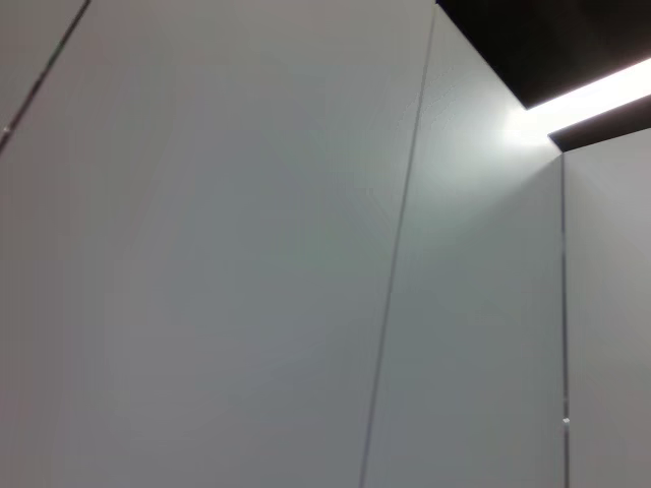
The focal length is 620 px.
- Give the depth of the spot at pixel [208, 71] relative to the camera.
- Roughly 58.4 cm from the viewpoint.
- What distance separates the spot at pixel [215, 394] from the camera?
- Close to 50.0 cm.
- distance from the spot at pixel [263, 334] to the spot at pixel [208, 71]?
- They're about 25.2 cm apart.
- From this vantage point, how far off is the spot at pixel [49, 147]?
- Close to 45.7 cm.
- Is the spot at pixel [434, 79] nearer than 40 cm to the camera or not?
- No.
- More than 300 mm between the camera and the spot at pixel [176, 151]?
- Yes.
